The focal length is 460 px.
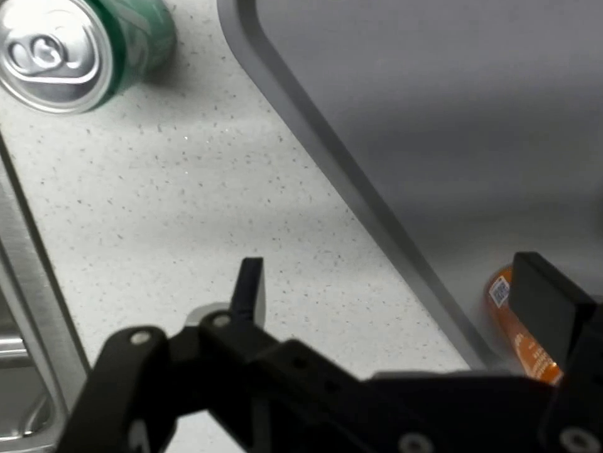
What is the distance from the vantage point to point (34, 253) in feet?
1.136

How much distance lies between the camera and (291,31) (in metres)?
0.275

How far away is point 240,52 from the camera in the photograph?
267 millimetres

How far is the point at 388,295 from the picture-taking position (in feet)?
1.207

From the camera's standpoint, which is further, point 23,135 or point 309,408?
point 23,135

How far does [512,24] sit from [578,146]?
0.097 metres

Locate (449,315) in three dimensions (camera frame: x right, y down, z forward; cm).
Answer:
(11.4, 6.9, 35.5)

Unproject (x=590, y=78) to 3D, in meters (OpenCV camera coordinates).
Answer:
(0.183, -0.093, 0.289)

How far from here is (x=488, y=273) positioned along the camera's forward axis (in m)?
0.355

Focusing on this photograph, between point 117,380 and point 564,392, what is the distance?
0.083m

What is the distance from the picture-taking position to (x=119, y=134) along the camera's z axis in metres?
0.307

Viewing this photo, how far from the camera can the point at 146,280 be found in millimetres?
360

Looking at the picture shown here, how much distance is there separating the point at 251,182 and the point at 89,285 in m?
0.157

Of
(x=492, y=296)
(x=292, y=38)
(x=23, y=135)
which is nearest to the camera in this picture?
(x=292, y=38)

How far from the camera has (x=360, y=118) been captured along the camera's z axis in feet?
0.985

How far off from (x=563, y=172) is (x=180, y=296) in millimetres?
297

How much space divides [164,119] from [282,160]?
3.25 inches

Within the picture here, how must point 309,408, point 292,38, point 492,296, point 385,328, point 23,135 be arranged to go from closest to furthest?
point 309,408
point 292,38
point 23,135
point 492,296
point 385,328

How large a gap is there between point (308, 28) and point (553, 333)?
21.7cm

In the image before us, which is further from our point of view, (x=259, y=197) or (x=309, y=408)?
(x=259, y=197)

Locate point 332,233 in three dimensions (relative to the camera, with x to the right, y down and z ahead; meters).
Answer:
(0.023, 0.005, 0.342)

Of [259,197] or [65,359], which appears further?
[65,359]

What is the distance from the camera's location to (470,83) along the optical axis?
0.952ft
